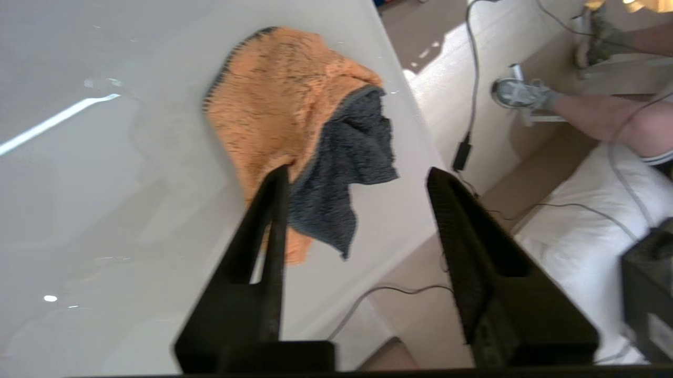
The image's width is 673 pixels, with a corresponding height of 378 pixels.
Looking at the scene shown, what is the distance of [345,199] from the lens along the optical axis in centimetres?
23.6

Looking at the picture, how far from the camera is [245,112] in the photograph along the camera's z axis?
0.212 meters

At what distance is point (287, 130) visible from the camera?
210 millimetres

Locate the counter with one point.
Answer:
(105, 184)

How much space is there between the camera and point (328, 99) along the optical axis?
20.5 centimetres

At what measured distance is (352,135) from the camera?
0.225 m

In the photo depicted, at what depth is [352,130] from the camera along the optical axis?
22.5 centimetres

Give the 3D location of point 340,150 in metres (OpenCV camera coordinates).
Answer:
(0.002, -0.027, 0.229)

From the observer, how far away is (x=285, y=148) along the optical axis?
8.35 inches

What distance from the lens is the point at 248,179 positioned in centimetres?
22.4

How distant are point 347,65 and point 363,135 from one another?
4.6 cm

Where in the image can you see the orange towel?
(284,105)

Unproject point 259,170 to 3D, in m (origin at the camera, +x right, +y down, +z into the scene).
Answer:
(-0.051, -0.013, 0.222)
